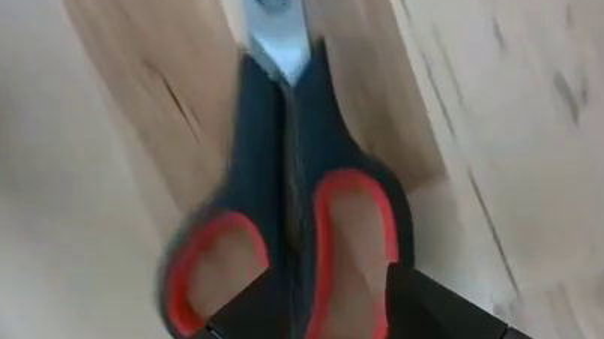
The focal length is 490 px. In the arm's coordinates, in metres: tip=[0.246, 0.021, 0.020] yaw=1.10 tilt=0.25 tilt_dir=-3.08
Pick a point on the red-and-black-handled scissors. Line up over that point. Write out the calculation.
Red-and-black-handled scissors: pixel (301, 255)
Going straight down, the gripper lands at: (353, 255)
Error right in the picture ≈ -0.015 m
Error up in the picture ≈ 0.000 m
Picture right, in the arm's axes = (cos(yaw), sin(yaw)) = (cos(1.10), sin(1.10)) = (0.454, 0.891)
Picture up, in the arm's axes = (-sin(yaw), cos(yaw)) = (-0.891, 0.454)
Move = error right · picture right + error up · picture up = -0.015 · (0.454, 0.891) + 0.000 · (-0.891, 0.454) = (-0.007, -0.013) m
Goal = tip + move = (0.246, 0.021) + (-0.007, -0.013) = (0.239, 0.008) m
Distance to move = √((-0.007)² + (-0.013)²) = 0.015 m
Lined up before moving (within 0.02 m)? 0.015 < 0.02, so yes
